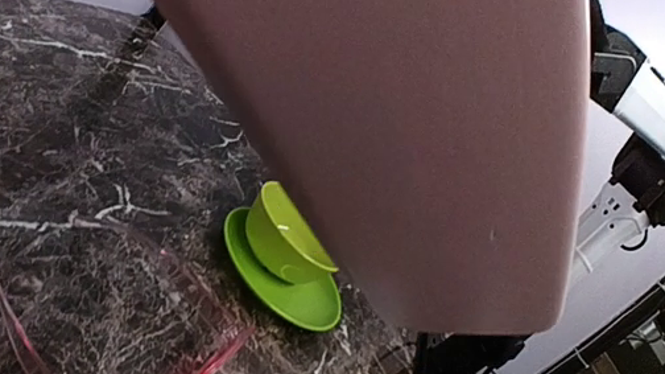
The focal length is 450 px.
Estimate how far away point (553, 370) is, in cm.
75.0
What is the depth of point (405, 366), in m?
0.535
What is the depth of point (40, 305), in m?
0.232
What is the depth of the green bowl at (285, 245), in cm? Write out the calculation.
Actual size ≈ 9.0 cm
Edge pixels: (255, 201), (309, 281)
Apparent size = sqrt((309 - 255)^2 + (281 - 201)^2) = 97 px
Depth = focal length * actual size / apparent size = 450 * 9.0 / 97 = 41.8 cm
